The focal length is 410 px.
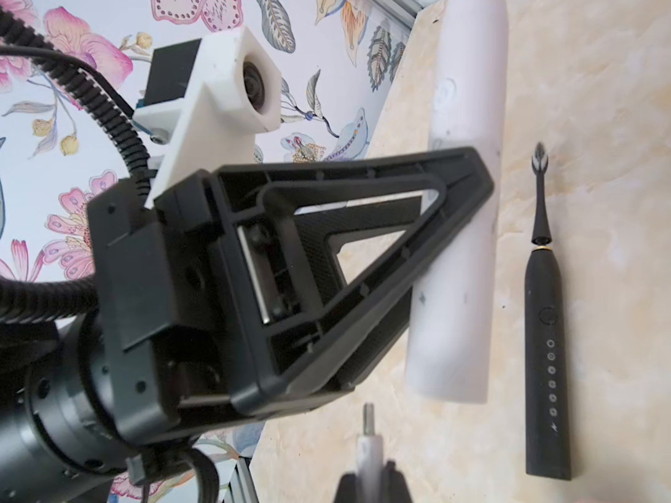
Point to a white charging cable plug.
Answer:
(367, 443)

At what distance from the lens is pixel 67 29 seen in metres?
0.542

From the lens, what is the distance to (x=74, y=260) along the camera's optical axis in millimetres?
583

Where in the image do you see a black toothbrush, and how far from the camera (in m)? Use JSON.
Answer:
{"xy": [549, 346], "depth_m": 0.238}

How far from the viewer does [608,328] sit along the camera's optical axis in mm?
229

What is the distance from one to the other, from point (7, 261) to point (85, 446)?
55.0 cm

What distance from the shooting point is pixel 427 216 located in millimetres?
108

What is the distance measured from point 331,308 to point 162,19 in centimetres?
59.9

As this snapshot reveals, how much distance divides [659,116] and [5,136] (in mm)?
664

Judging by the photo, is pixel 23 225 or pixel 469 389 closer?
pixel 469 389

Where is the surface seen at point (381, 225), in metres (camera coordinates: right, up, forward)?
(0.016, 0.008, 0.136)

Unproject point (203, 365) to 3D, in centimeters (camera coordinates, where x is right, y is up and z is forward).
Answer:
(-3.2, -2.6, 10.4)

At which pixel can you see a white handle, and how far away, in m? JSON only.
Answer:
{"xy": [451, 331], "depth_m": 0.106}

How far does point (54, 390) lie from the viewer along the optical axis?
0.409 ft

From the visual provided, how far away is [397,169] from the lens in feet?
0.386

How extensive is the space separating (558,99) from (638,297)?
16.9 centimetres

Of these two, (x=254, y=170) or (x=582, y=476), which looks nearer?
(x=254, y=170)

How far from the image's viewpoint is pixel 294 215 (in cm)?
12.4

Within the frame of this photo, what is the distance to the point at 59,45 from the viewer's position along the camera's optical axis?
54.1cm
